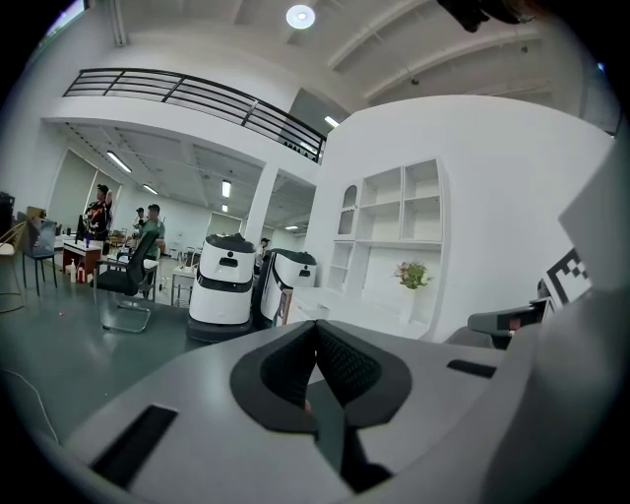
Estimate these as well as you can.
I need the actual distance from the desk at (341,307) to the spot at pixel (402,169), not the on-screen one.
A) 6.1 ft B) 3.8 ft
B
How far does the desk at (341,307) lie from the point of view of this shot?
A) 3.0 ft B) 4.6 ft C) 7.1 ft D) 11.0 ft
A
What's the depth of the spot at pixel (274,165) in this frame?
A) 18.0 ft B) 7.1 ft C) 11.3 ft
B
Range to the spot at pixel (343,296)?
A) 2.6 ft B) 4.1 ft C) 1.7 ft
B
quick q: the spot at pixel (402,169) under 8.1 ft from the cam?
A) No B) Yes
B
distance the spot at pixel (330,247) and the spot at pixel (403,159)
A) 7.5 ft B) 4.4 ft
B
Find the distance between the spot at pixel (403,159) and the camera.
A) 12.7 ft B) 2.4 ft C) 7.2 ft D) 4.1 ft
D
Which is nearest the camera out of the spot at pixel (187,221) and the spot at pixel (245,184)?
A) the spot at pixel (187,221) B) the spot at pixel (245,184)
B
